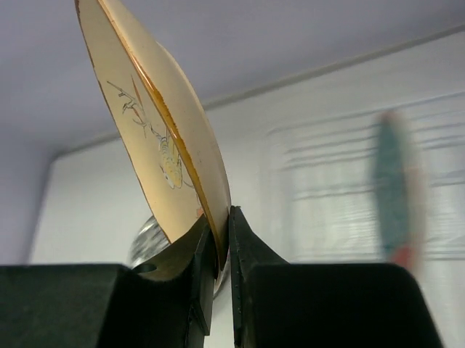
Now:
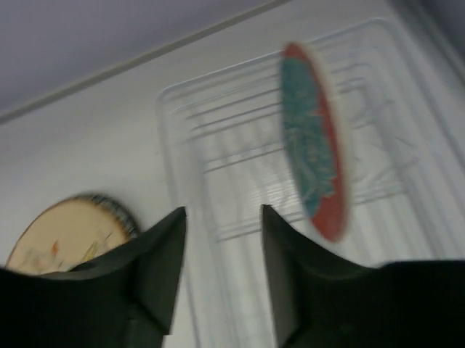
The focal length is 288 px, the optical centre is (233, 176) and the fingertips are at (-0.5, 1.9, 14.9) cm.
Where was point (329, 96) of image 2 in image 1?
[407, 167]
